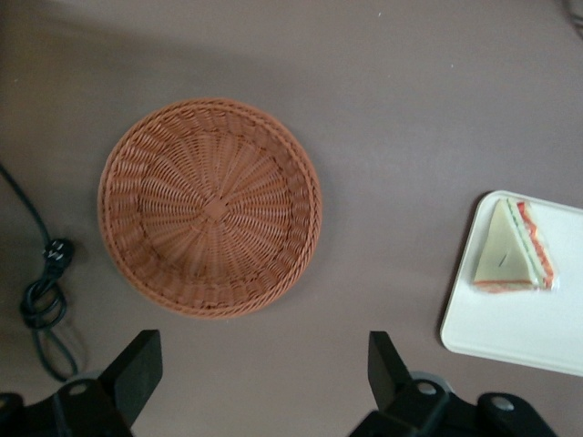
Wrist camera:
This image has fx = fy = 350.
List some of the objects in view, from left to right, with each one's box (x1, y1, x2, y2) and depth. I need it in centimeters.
1. black power cord: [0, 163, 78, 382], 51.6 cm
2. brown wicker basket: [98, 99, 322, 318], 50.6 cm
3. white rectangular tray: [441, 191, 583, 376], 57.5 cm
4. sandwich wedge: [474, 198, 556, 293], 50.5 cm

